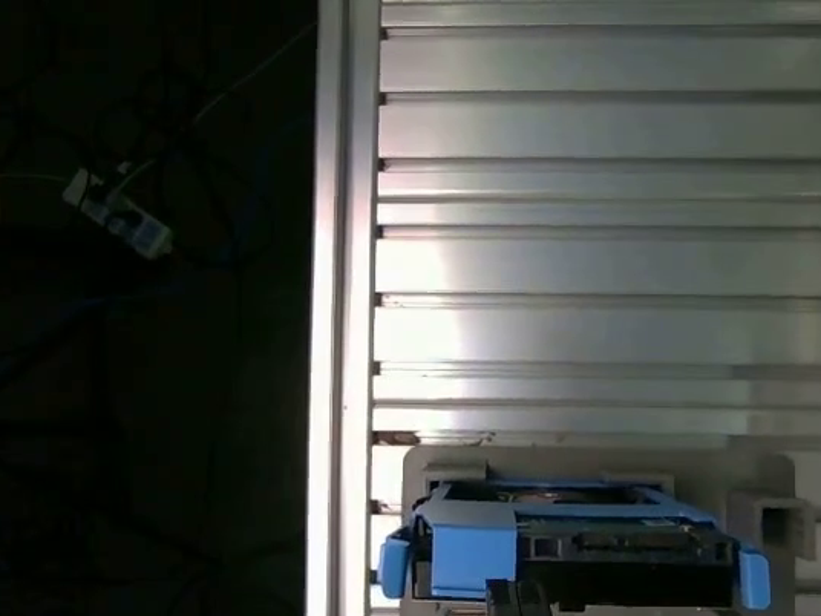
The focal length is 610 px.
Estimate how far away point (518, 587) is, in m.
0.151
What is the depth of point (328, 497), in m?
0.347
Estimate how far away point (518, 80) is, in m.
0.353
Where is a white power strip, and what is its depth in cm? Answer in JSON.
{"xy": [127, 221], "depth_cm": 119.6}
